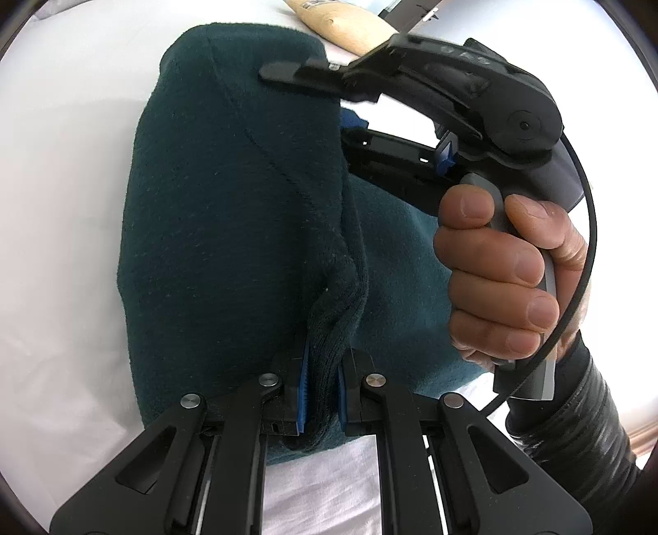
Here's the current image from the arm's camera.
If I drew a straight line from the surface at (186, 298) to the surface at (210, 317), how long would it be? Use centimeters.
Approx. 1.4 cm
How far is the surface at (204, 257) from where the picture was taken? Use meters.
Approx. 0.105 m
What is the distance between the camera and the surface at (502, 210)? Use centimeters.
Approx. 9.0 cm
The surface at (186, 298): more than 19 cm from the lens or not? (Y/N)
N
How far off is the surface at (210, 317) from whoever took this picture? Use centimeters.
Approx. 10.5 cm
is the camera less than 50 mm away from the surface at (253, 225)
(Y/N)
N
